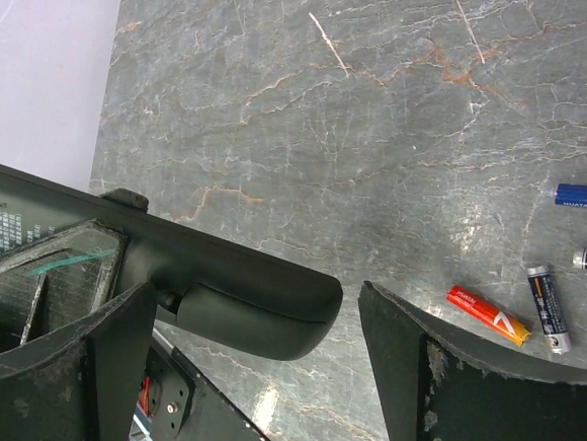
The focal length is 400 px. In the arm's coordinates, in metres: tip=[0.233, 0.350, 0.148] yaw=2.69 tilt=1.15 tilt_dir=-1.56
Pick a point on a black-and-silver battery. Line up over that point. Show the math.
Black-and-silver battery: pixel (548, 303)
Going straight down, the gripper lands at: (255, 292)
Offset right in the picture ≈ 0.074 m
Offset up in the picture ≈ -0.010 m
Picture right, in the arm's axes = (cos(yaw), sin(yaw)) = (cos(2.69), sin(2.69)) = (-0.900, 0.436)
Picture up, in the arm's axes = (-sin(yaw), cos(yaw)) = (-0.436, -0.900)
Move = offset right · picture right + offset up · picture up = 0.074 · (-0.900, 0.436) + (-0.010) · (-0.436, -0.900) = (-0.062, 0.041) m
Target = tip + move = (0.233, 0.350) + (-0.062, 0.041) = (0.171, 0.391) m
Distance to move = √((-0.062)² + 0.041²) = 0.074 m
Lined up to begin with (within 0.02 m)? 0.074 ≥ 0.02, so no
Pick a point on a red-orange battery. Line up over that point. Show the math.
Red-orange battery: pixel (473, 304)
Going straight down, the gripper lands at: (255, 292)
Offset right in the picture ≈ 0.040 m
Offset up in the picture ≈ -0.011 m
Picture right, in the arm's axes = (cos(yaw), sin(yaw)) = (cos(2.69), sin(2.69)) = (-0.900, 0.436)
Picture up, in the arm's axes = (-sin(yaw), cos(yaw)) = (-0.436, -0.900)
Move = offset right · picture right + offset up · picture up = 0.040 · (-0.900, 0.436) + (-0.011) · (-0.436, -0.900) = (-0.031, 0.027) m
Target = tip + move = (0.233, 0.350) + (-0.031, 0.027) = (0.202, 0.377) m
Distance to move = √((-0.031)² + 0.027²) = 0.041 m
Lined up to begin with (within 0.02 m)? 0.041 ≥ 0.02, so no
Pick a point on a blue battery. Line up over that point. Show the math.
Blue battery: pixel (570, 195)
Going straight down, the gripper lands at: (255, 292)
Offset right in the picture ≈ 0.085 m
Offset up in the picture ≈ 0.042 m
Picture right, in the arm's axes = (cos(yaw), sin(yaw)) = (cos(2.69), sin(2.69)) = (-0.900, 0.436)
Picture up, in the arm's axes = (-sin(yaw), cos(yaw)) = (-0.436, -0.900)
Move = offset right · picture right + offset up · picture up = 0.085 · (-0.900, 0.436) + 0.042 · (-0.436, -0.900) = (-0.095, -0.001) m
Target = tip + move = (0.233, 0.350) + (-0.095, -0.001) = (0.138, 0.349) m
Distance to move = √((-0.095)² + (-0.001)²) = 0.095 m
Lined up to begin with (within 0.02 m)? 0.095 ≥ 0.02, so no
